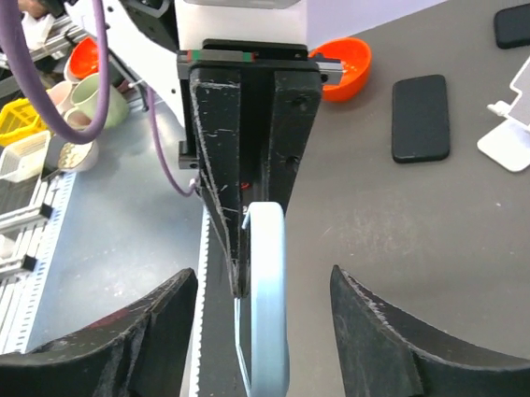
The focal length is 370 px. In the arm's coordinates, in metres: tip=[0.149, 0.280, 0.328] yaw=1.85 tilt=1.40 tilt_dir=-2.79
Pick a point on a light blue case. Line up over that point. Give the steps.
Light blue case: at (267, 388)
Spot straight below the gripper: (366, 375)
Error right in the picture ≈ 0.005 m, ignoring height (the point only appears left of the landing spot because of the viewpoint)
Error up in the picture ≈ -0.043 m
Picture right, in the arm's axes = (cos(yaw), sin(yaw)) = (cos(1.85), sin(1.85)) = (-0.276, 0.961)
Picture up, in the arm's axes = (-sin(yaw), cos(yaw)) = (-0.961, -0.276)
Move = error right × picture right + error up × picture up = 0.005 × (-0.276, 0.961) + (-0.043) × (-0.961, -0.276) = (0.040, 0.017) m
New position = tip + move = (0.149, 0.280) + (0.040, 0.017) = (0.189, 0.297) m
Length of the move = √(0.040² + 0.017²) = 0.043 m
Already lined up (within 0.02 m)? 0.043 ≥ 0.02, so no
